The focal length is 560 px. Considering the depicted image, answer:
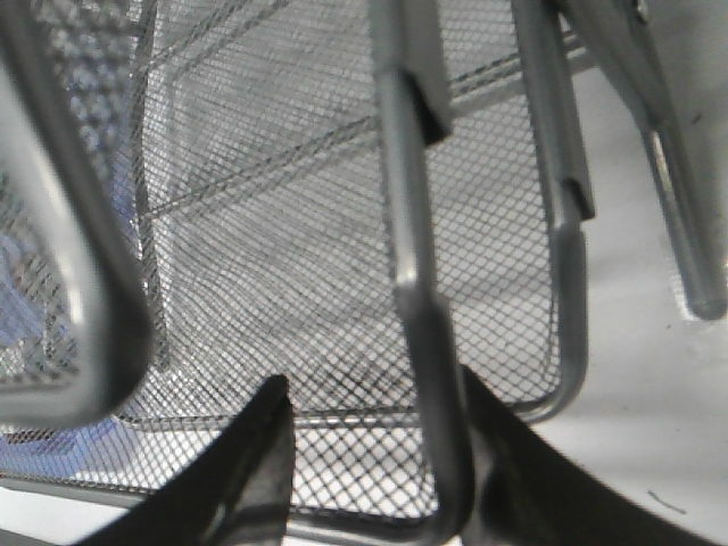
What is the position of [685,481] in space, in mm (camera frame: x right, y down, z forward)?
(94, 64, 164)

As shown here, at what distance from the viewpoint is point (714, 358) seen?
0.16 meters

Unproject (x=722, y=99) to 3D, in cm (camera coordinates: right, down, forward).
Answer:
(10.8, -4.8, 16.8)

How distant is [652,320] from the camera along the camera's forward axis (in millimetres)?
174

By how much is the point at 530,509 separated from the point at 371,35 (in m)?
0.07

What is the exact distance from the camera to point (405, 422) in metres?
0.21

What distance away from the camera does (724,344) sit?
0.530 ft

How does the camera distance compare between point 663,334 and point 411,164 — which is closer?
point 411,164

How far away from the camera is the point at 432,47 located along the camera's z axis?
0.08m

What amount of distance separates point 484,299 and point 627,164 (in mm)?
66

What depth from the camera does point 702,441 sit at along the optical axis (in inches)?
6.39

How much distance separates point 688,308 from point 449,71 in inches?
4.72

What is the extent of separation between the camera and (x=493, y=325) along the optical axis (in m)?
0.20

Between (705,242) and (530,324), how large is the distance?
2.36 inches

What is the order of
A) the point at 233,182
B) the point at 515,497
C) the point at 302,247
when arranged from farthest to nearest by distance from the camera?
the point at 233,182, the point at 302,247, the point at 515,497

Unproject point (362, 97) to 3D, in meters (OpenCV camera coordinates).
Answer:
(0.001, -0.072, 0.247)

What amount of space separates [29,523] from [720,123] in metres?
0.53

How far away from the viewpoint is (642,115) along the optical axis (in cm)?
16.2

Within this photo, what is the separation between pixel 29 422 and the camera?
7.4 cm

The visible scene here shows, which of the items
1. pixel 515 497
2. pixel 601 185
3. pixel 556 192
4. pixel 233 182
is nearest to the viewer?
pixel 515 497

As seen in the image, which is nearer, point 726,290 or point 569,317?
point 569,317

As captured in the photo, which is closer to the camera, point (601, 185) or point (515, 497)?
point (515, 497)
